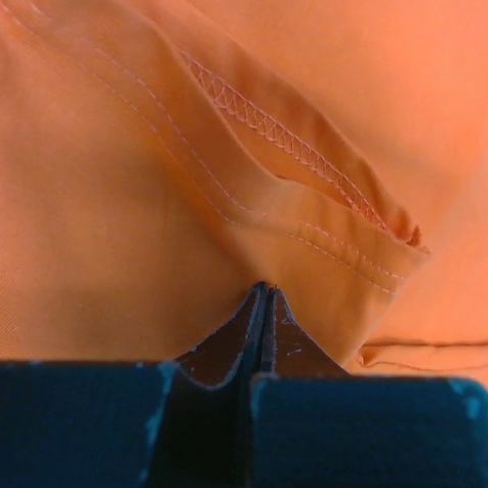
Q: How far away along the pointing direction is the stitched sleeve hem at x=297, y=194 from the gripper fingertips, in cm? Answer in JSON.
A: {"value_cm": 2.3}
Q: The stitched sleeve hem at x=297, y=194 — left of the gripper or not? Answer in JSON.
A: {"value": false}
